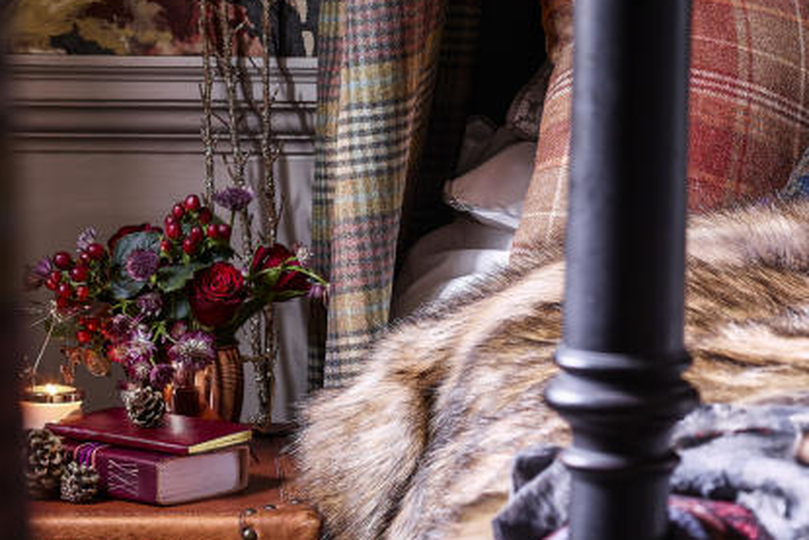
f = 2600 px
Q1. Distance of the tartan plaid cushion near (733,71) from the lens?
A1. approximately 2.85m

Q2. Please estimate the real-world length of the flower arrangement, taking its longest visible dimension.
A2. approximately 0.27m

